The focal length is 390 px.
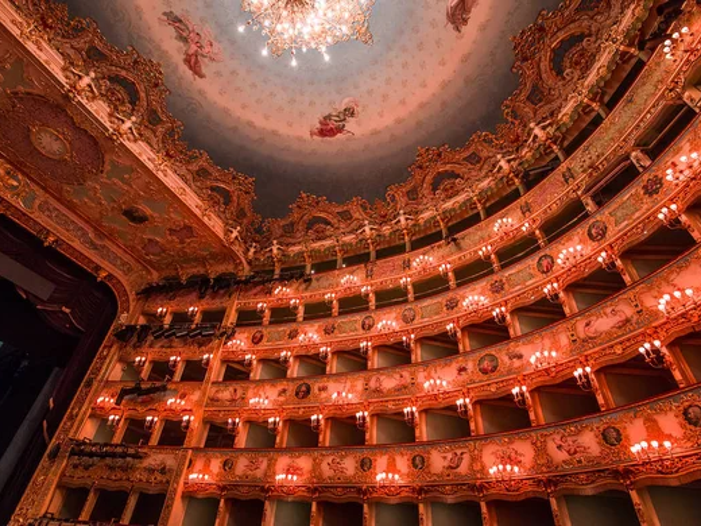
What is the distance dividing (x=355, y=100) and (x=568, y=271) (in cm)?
1053

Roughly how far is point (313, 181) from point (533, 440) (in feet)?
42.1

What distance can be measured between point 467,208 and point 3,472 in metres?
22.7

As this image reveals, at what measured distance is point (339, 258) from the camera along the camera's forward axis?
1749 centimetres

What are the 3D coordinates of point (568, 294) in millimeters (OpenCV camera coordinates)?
(5761, 839, 10369)

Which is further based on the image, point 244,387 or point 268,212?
point 268,212

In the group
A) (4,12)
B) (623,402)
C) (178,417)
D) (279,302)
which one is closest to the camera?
(623,402)

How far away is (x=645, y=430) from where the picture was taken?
7232mm

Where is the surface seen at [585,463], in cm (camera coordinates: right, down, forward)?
(466, 397, 777)

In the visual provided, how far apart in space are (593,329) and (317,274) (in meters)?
10.9

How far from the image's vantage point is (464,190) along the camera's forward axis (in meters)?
15.5

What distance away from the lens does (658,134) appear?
34.0 ft

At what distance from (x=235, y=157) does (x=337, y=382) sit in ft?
33.3

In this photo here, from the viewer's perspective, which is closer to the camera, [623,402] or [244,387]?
[623,402]

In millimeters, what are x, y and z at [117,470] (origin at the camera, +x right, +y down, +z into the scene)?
(-7770, 6908, 12742)

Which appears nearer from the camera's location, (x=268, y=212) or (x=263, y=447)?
(x=263, y=447)

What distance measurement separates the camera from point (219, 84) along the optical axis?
596 inches

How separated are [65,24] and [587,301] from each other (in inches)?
686

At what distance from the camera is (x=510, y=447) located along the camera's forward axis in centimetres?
893

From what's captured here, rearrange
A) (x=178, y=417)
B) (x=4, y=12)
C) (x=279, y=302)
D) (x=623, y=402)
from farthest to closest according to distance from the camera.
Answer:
(x=279, y=302) > (x=178, y=417) > (x=4, y=12) > (x=623, y=402)

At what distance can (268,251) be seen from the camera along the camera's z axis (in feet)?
62.1

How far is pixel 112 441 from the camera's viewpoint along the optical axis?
1390 centimetres

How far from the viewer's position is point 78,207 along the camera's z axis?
643 inches
